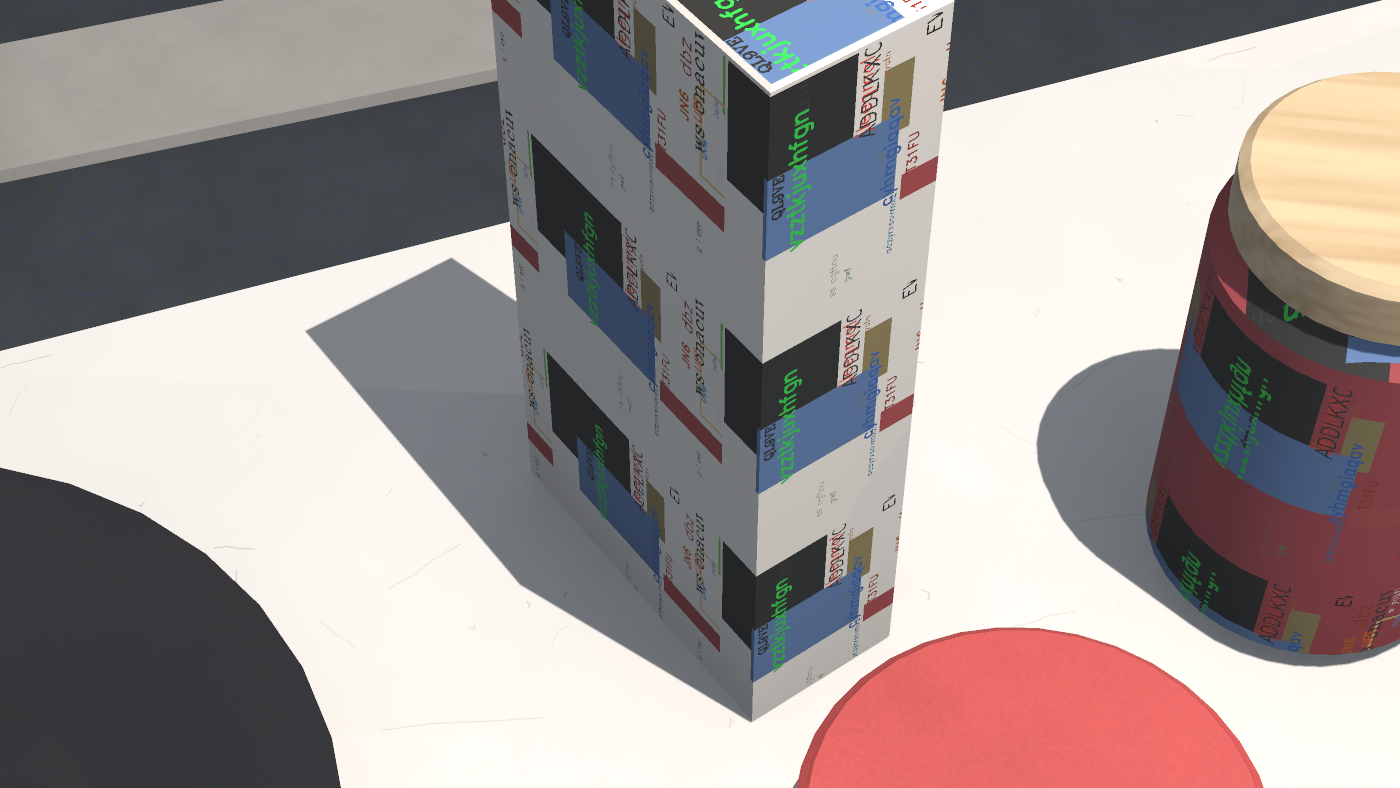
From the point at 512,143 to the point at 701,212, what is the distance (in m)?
0.068

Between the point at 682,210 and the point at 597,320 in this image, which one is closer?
the point at 682,210

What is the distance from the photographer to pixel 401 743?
49.4cm

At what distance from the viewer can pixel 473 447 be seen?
546 mm

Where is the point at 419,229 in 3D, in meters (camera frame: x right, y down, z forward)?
(-0.218, -0.128, 1.862)

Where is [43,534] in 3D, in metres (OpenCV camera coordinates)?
(-0.140, 0.030, 0.512)

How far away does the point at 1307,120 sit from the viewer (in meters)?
0.453

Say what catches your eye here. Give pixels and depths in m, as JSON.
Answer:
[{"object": "box", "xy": [727, 303], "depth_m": 0.413}]

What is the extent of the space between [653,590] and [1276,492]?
0.131m

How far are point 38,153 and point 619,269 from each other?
5.084 ft

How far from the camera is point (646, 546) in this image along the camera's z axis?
50.1 cm

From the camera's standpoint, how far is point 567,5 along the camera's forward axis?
41.1 centimetres

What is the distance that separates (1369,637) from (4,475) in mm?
292

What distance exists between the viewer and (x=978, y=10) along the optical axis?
203.3cm

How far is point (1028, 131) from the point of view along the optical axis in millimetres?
615

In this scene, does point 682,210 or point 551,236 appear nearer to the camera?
point 682,210

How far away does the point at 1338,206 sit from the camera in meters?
0.438

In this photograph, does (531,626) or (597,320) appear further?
(531,626)
